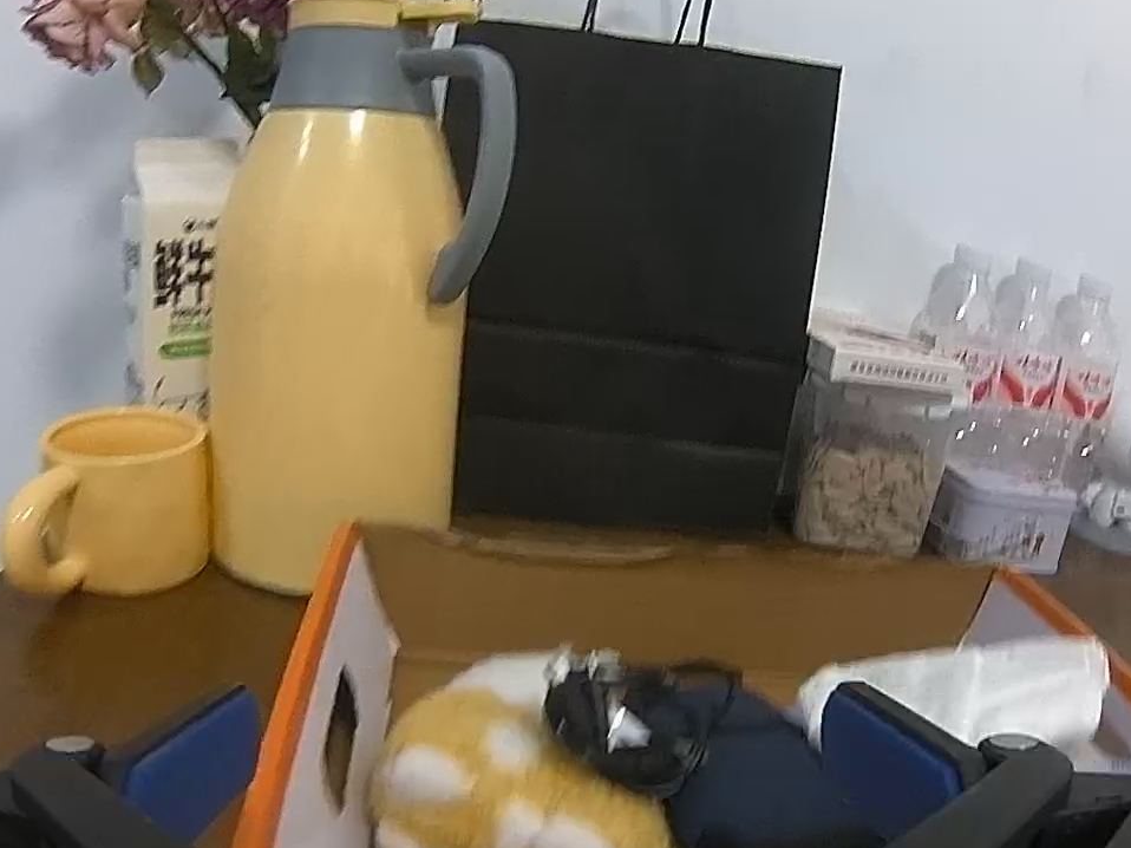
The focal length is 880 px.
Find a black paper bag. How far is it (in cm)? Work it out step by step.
Position in the image: (642, 282)
Edge pixels: (608, 523), (650, 42)
Span in the image = sqrt((650 - 608)^2 + (523 - 42)^2) = 483 px
Physical span: about 32.2 cm
Distance = focal length * physical span / span in the image = 880 * 32.2 / 483 = 58.7 cm
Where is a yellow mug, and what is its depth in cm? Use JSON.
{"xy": [111, 517], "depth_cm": 41.3}
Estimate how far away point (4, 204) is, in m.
0.636
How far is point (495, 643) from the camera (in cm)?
40.6
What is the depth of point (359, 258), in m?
0.409
